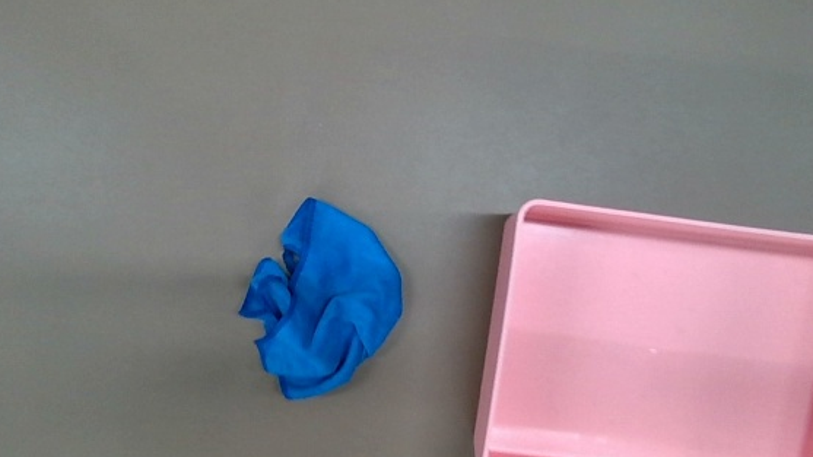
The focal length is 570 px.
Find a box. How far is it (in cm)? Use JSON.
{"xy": [670, 361], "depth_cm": 51.4}
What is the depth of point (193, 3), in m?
0.492
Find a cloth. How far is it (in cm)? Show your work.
Location: (330, 310)
Opposite edges: (270, 373), (373, 231)
Apparent span = sqrt((373 - 270)^2 + (373 - 231)^2) = 175 px
Physical span: about 15.8 cm
Depth = focal length * physical span / apparent span = 570 * 15.8 / 175 = 51.5 cm
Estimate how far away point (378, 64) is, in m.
0.494
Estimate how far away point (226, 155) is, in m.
0.507
